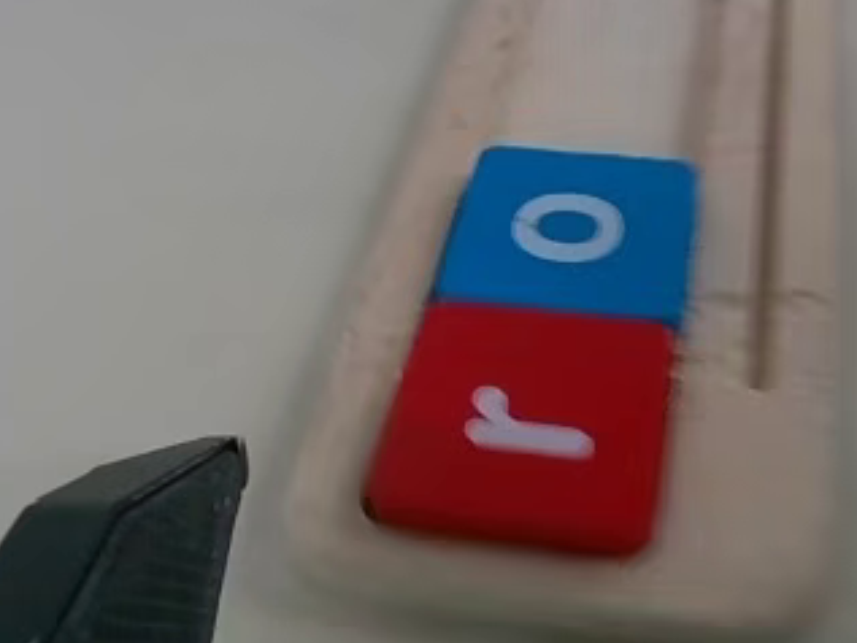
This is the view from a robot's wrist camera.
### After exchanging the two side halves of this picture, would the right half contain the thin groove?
no

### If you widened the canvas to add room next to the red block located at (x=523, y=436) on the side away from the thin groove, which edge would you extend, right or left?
left

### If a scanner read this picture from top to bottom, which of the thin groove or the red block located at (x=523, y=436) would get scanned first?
the thin groove

